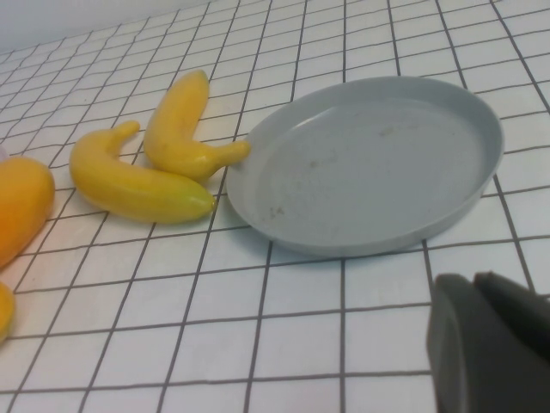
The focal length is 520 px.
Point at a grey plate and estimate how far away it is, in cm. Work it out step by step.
Pixel: (369, 164)
Opposite edges: (227, 192), (502, 142)
Apparent size = √((502 − 227)² + (192 − 142)²) = 280 px
Actual size ≈ 18.6 cm
Depth = focal length × actual size / apparent size = 520 × 18.6 / 280 = 34.5 cm
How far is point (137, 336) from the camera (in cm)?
32.2
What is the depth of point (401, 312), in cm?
28.1
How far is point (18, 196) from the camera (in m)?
0.408
